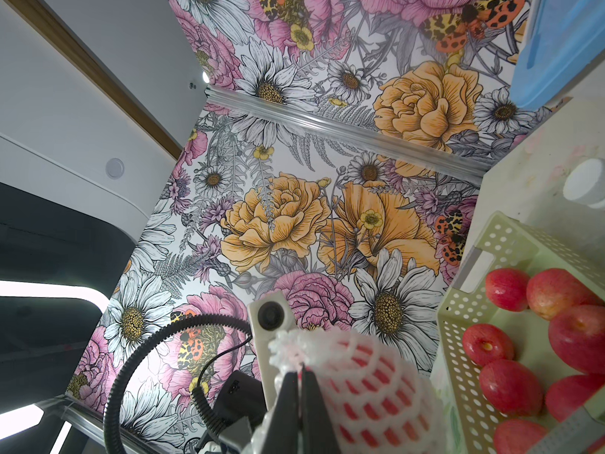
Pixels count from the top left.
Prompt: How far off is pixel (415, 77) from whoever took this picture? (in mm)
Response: 597 mm

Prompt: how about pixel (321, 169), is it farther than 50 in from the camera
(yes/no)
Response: No

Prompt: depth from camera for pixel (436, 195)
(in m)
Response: 0.758 m

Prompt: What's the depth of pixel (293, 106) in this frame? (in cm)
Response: 86.2 cm

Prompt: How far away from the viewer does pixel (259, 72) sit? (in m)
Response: 0.793 m

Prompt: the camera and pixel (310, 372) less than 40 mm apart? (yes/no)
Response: No

